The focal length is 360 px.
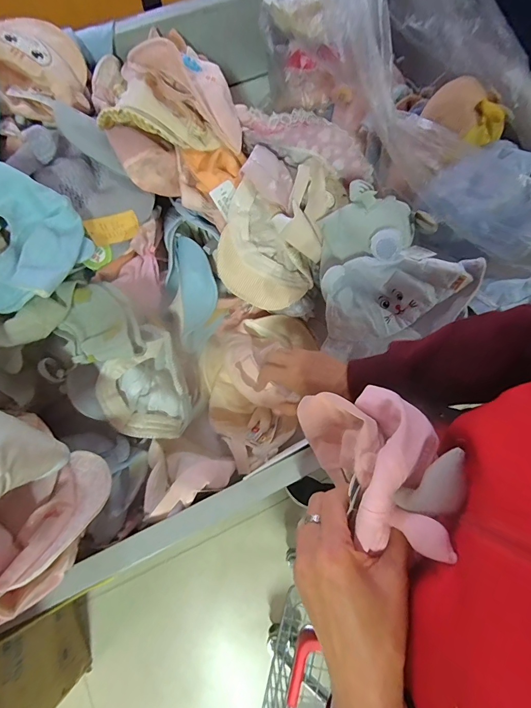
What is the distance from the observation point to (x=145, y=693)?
1.105 m

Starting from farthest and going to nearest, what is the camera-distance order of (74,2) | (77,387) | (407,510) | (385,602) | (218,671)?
(74,2) → (218,671) → (77,387) → (407,510) → (385,602)

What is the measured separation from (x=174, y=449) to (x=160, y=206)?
372mm

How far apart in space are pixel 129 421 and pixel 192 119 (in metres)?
0.426

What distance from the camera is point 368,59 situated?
467 mm

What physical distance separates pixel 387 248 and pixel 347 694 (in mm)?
453

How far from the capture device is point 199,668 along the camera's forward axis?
43.99 inches

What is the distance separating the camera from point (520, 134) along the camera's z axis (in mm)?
588

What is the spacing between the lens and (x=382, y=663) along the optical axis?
8.16 inches

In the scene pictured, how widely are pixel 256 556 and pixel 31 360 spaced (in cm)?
93.9

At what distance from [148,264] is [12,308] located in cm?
18.9

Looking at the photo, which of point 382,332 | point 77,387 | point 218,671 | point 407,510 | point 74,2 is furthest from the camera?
point 74,2

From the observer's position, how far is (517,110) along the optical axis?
57.7 centimetres

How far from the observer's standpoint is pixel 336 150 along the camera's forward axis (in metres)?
0.574

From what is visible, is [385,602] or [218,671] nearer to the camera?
[385,602]

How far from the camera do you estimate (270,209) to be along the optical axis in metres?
0.544

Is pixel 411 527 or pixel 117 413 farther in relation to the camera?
pixel 117 413

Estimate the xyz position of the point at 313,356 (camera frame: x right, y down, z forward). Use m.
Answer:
(0.061, 0.004, 0.459)

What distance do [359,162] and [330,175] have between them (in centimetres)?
5.0

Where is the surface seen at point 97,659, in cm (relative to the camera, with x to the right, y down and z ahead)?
(-51.9, 94.4, 108.9)

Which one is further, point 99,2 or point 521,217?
point 99,2

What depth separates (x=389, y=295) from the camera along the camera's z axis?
1.757ft

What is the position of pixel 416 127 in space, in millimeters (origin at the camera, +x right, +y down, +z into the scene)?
(203, -305, 495)
